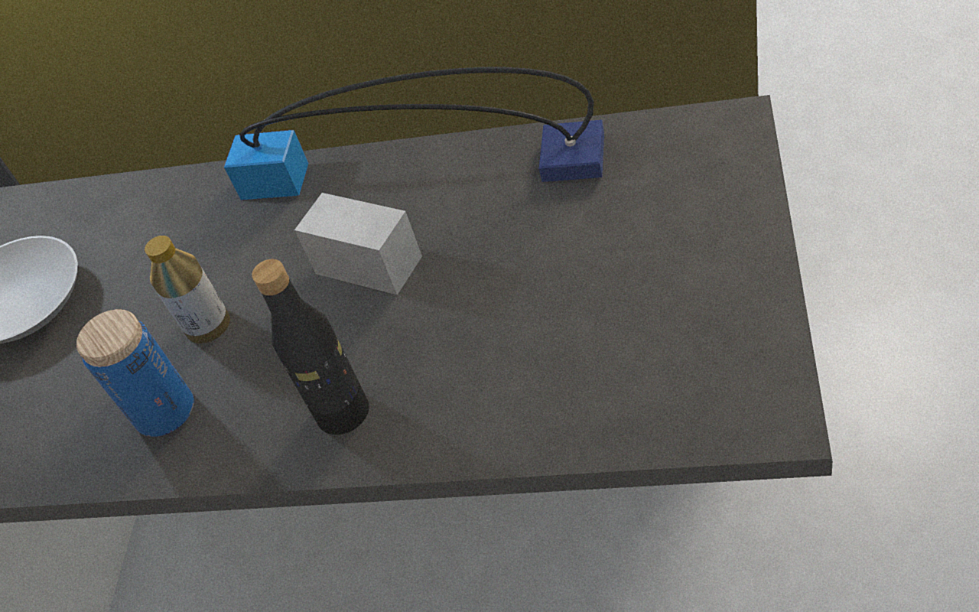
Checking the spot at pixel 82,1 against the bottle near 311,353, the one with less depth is the bottle near 311,353.
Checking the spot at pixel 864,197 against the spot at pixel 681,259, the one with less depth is the spot at pixel 681,259.
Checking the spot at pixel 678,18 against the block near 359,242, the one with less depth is the block near 359,242.
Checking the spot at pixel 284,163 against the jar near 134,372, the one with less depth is the jar near 134,372.
